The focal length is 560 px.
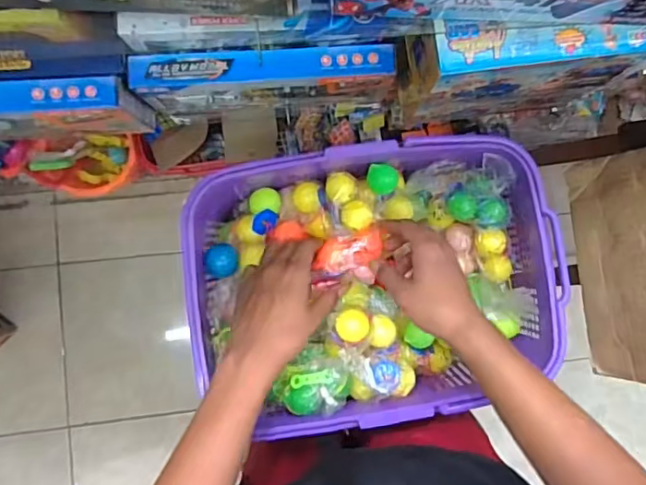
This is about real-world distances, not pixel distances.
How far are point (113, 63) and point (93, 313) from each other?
2.983ft

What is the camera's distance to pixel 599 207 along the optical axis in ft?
2.115

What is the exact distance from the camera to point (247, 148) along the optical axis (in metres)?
1.194

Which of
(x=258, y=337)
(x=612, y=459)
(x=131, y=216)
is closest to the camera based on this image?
(x=612, y=459)

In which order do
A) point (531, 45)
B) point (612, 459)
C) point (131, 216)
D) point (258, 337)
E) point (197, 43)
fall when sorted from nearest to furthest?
1. point (612, 459)
2. point (258, 337)
3. point (531, 45)
4. point (197, 43)
5. point (131, 216)

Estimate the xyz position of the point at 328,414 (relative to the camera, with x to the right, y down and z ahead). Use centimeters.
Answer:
(1.0, 17.5, 59.2)

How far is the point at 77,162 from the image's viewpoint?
117.9 centimetres

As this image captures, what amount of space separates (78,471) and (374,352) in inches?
43.32

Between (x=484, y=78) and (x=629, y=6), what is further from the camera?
(x=484, y=78)

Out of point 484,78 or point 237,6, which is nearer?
point 237,6

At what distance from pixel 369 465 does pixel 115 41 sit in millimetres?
578

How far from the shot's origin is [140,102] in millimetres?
808

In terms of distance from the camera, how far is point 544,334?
2.021 feet

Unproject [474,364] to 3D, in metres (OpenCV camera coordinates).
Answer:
(0.140, 0.109, 0.502)

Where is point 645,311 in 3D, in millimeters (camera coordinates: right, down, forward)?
(367, 76, 602)

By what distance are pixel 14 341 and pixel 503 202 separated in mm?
1238

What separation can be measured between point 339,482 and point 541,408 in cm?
19.7

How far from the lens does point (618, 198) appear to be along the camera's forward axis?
0.620 m

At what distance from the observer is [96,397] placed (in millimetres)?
1491

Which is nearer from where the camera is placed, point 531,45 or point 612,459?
point 612,459

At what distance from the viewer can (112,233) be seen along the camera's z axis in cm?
150.0

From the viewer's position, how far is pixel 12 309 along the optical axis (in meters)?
1.453

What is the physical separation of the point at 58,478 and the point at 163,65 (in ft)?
3.684
